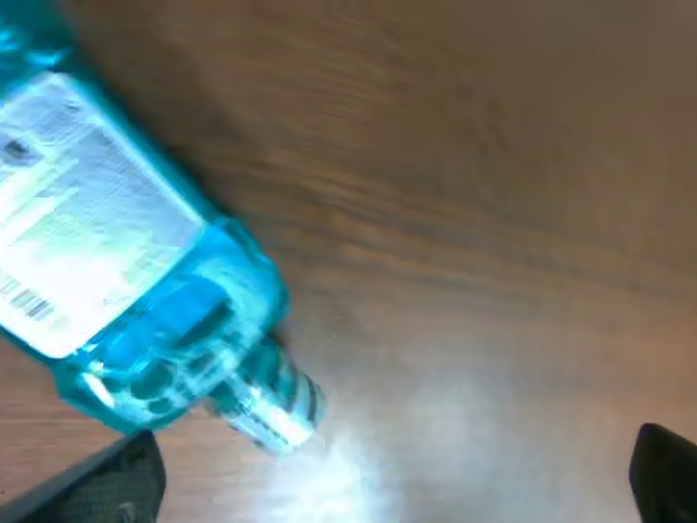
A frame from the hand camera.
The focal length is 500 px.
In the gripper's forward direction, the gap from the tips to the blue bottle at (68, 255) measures 0.05 meters.
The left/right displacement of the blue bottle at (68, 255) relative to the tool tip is 0.09 meters left.
